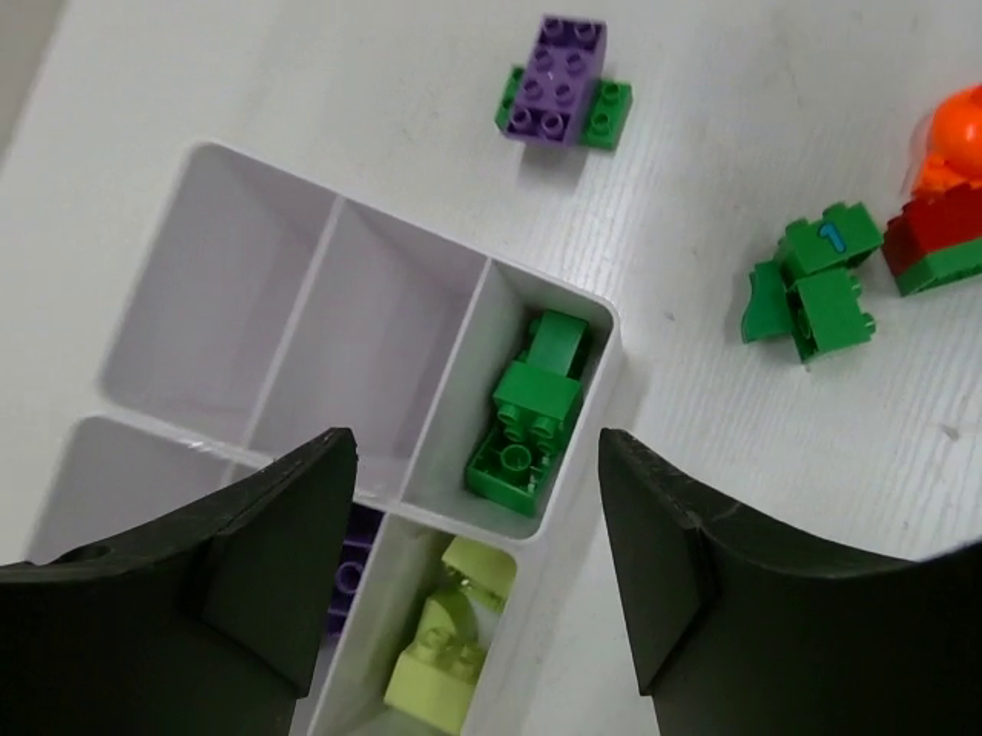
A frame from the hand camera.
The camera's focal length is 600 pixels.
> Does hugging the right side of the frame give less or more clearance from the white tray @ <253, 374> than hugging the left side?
More.
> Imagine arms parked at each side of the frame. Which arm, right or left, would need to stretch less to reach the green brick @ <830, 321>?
Right.
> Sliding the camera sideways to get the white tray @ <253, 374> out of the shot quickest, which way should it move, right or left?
Right.
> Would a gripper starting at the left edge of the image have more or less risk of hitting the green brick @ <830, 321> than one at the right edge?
Less.
